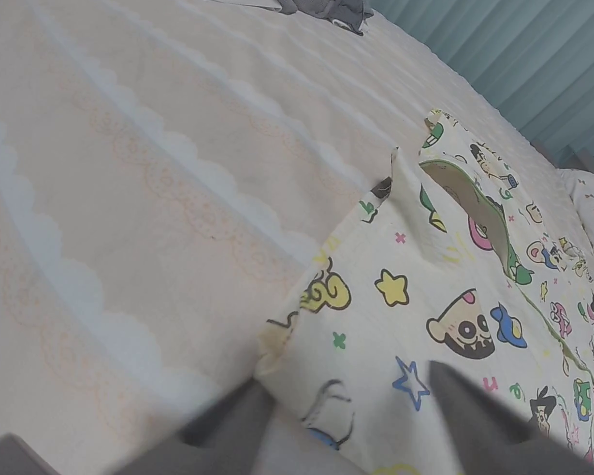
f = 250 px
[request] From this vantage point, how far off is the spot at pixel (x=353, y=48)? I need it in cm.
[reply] Around 35 centimeters.
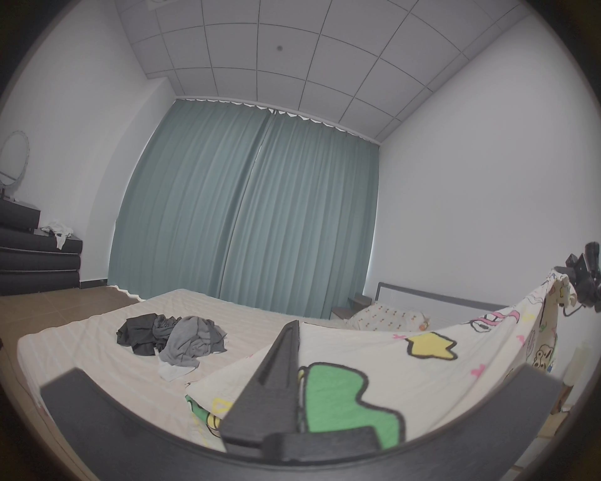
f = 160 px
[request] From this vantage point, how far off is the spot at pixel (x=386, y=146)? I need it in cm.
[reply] Around 200 centimeters.
